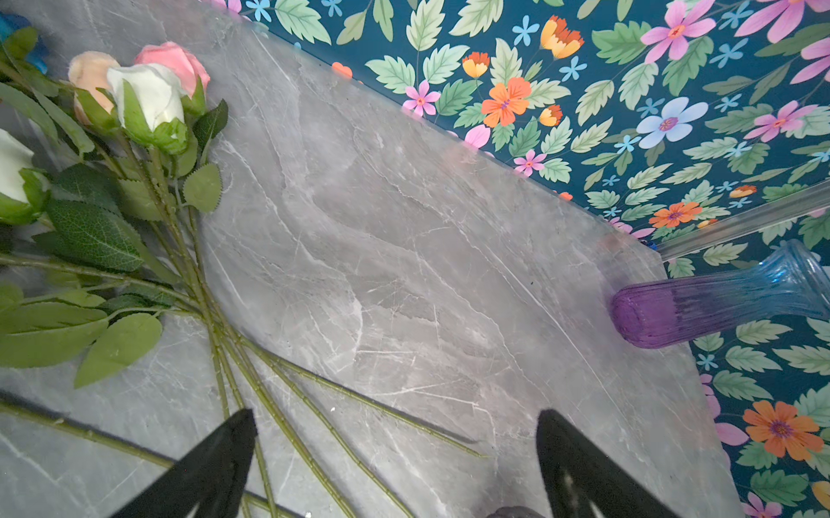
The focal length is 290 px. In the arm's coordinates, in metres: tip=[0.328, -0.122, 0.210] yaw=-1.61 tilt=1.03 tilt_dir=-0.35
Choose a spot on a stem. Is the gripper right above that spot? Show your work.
Stem: at (128, 446)
Where the gripper would land: (297, 425)
Error right in the image ≈ -0.113 m
Error up in the image ≈ -0.013 m
Image right, in the arm's axes = (cos(yaw), sin(yaw)) = (cos(-1.61), sin(-1.61)) = (-0.039, -0.999)
Image up, in the arm's axes = (-sin(yaw), cos(yaw)) = (0.999, -0.039)
Move = error right × image right + error up × image up = -0.113 × (-0.039, -0.999) + (-0.013) × (0.999, -0.039) = (-0.009, 0.113) m
New position = tip + move = (0.328, -0.122) + (-0.009, 0.113) = (0.319, -0.009) m
Distance to move = √((-0.009)² + 0.113²) = 0.113 m
Lined up (within 0.02 m)? 0.113 ≥ 0.02, so no
